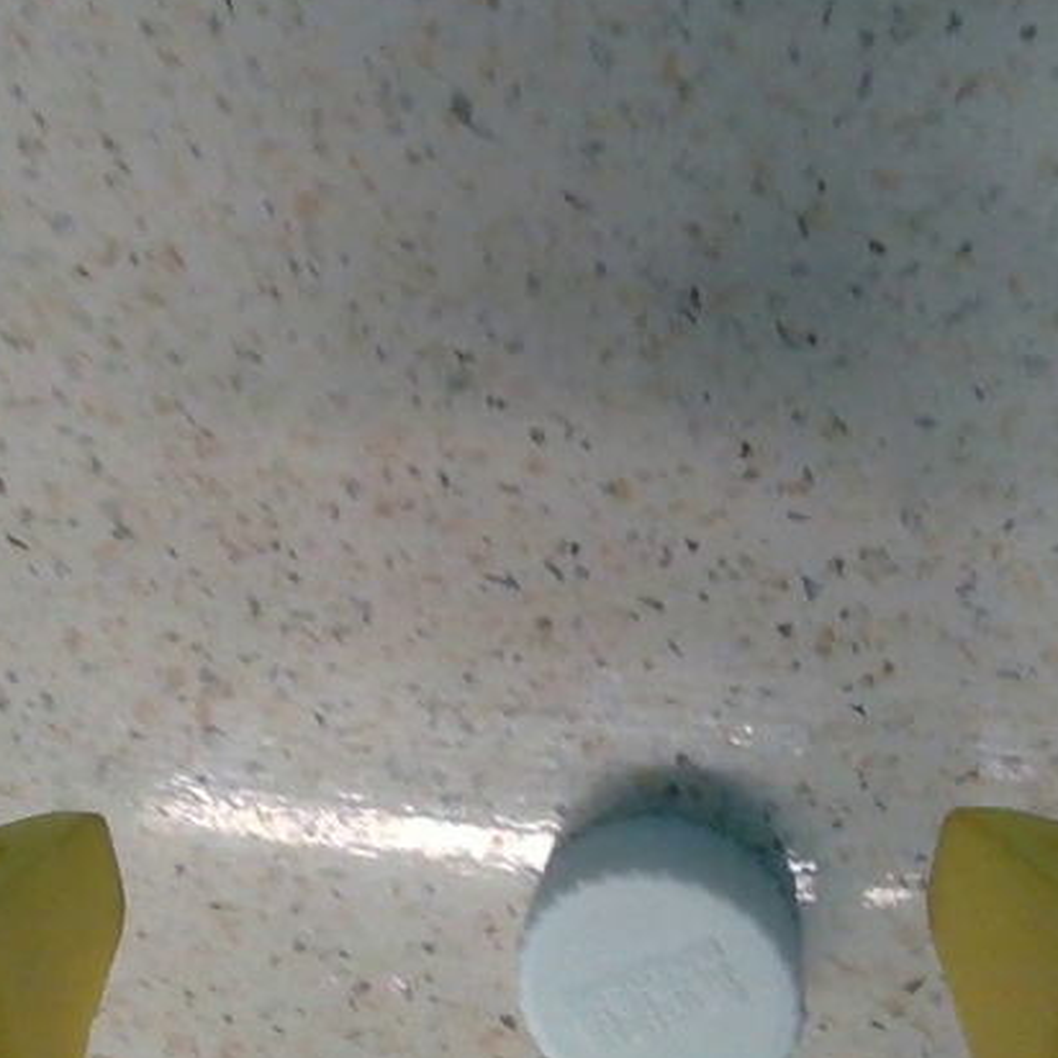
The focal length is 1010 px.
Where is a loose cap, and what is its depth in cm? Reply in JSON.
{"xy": [661, 961], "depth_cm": 14.3}
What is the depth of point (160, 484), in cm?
16.3
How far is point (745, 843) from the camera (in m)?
0.151
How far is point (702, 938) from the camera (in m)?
0.142
